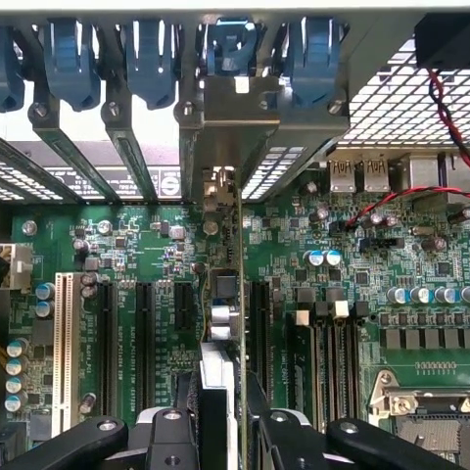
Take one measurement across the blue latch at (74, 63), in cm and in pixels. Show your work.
Physical size ≈ 1.2 cm
Opposite edges: (45, 68), (95, 60)
Apparent size = sqrt((95 - 45)^2 + (68 - 60)^2) = 51 px
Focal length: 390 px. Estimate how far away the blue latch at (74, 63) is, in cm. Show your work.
Distance = focal length * physical size / apparent size = 390 * 1.2 / 51 = 9.2 cm
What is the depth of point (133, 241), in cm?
21.4
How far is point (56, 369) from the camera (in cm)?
19.5
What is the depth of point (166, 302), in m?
0.211
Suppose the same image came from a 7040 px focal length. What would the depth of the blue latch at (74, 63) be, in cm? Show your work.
Distance = focal length * physical size / apparent size = 7040 * 1.2 / 51 = 165.6 cm
